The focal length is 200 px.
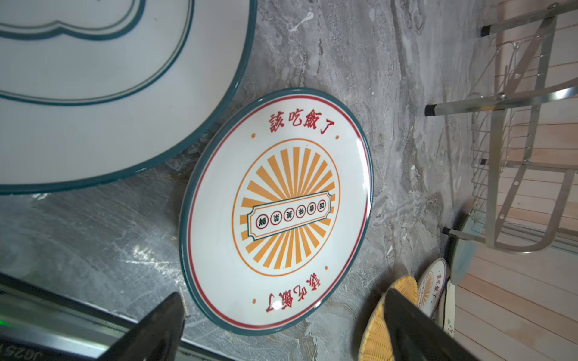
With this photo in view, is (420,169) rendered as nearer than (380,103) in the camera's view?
No

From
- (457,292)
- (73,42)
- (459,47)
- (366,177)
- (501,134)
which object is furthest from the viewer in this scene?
(457,292)

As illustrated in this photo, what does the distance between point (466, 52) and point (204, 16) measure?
45.6 centimetres

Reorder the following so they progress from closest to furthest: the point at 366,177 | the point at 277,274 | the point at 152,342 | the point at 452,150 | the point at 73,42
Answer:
the point at 152,342, the point at 73,42, the point at 277,274, the point at 366,177, the point at 452,150

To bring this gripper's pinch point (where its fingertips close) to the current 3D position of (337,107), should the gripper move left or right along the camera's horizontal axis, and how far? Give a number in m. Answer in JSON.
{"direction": "right", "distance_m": 0.048}

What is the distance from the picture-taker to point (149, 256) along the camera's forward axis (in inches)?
5.32

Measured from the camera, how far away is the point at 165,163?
13.0 cm

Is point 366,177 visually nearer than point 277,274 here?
No

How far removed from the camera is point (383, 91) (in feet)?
0.80

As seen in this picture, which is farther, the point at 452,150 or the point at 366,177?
the point at 452,150

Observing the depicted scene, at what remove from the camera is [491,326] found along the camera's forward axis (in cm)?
63.7

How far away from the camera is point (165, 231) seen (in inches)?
5.42

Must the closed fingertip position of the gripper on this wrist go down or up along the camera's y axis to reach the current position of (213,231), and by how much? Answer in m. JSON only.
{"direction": "up", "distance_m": 0.021}

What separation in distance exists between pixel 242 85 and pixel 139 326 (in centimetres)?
14.0

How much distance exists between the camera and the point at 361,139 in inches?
7.98

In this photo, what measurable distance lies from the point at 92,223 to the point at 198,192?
0.06 meters

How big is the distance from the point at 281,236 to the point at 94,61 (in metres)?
0.17

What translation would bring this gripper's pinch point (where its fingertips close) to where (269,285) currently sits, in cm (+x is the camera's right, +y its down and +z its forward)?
(-1.2, 3.6, 9.6)

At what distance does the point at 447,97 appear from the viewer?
34.9 cm

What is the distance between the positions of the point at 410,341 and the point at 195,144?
148 mm

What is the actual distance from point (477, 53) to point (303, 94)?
1.494 feet

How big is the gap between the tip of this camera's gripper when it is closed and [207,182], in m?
0.08

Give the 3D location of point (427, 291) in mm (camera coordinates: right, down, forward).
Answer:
(347, 236, 486)

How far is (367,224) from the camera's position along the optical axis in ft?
0.78

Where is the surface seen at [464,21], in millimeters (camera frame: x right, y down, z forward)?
(294, -249, 327)

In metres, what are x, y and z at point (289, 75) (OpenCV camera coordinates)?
(0.005, -0.086, 0.168)

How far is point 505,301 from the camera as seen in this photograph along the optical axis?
0.65 metres
